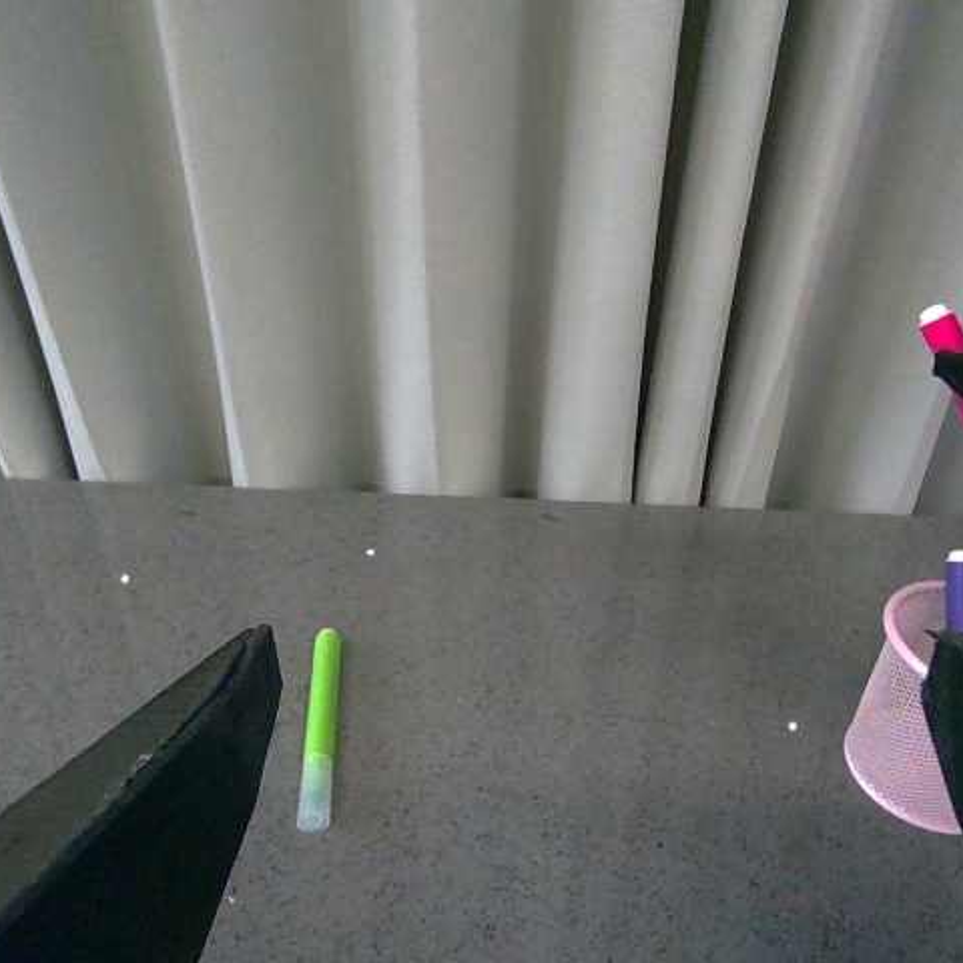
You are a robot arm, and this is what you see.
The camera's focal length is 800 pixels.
Q: Side of the purple pen located at [959, 566] with respect to the end effector: left or right? Answer in a sentence.
A: Aligning the TCP with the purple pen located at [959, 566] requires a shift to the right.
Q: Is the pink pen located at [943, 332] on the gripper's right or left side? Answer in a sentence.
A: The pink pen located at [943, 332] is positioned to the gripper's right.
Q: Should the TCP slide left or right to align with the green marker located at [324, 697]? Answer in a sentence.
A: To center on the green marker located at [324, 697], the arm must translate left.
Q: To aim at the green marker located at [324, 697], must I shift up or down in what my camera sees? Answer in a sentence.
A: In the wrist camera frame, the gripper points at the green marker located at [324, 697] by going down.
Q: Quick check: fingertips to the green marker located at [324, 697], along the approach axis, how far? Answer in a sentence.
A: The fingertips would come level with the green marker located at [324, 697] after a forward move of 25.6 cm.
